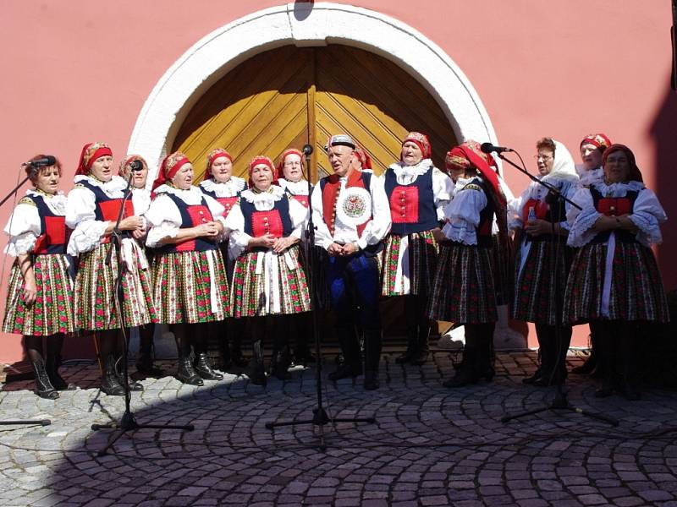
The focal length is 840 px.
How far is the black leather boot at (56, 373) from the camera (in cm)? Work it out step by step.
Edges: (48, 356), (65, 390)
Physical span parallel to the image plane ≈ 29.8 cm
Span in the image = sqrt((65 - 48)^2 + (390 - 356)^2) = 38 px
Depth = focal length * physical span / span in the image = 840 * 29.8 / 38 = 658.7 cm
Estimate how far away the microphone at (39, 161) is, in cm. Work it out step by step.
Edges: (23, 163), (56, 159)
Physical span parallel to the image plane ≈ 20.3 cm
Span in the image = sqrt((56 - 23)^2 + (163 - 159)^2) = 33 px
Depth = focal length * physical span / span in the image = 840 * 20.3 / 33 = 516.7 cm
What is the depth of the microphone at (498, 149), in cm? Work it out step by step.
Edges: (481, 143), (513, 151)
Physical span parallel to the image plane ≈ 18.8 cm
Span in the image = sqrt((513 - 481)^2 + (151 - 143)^2) = 33 px
Depth = focal length * physical span / span in the image = 840 * 18.8 / 33 = 478.5 cm
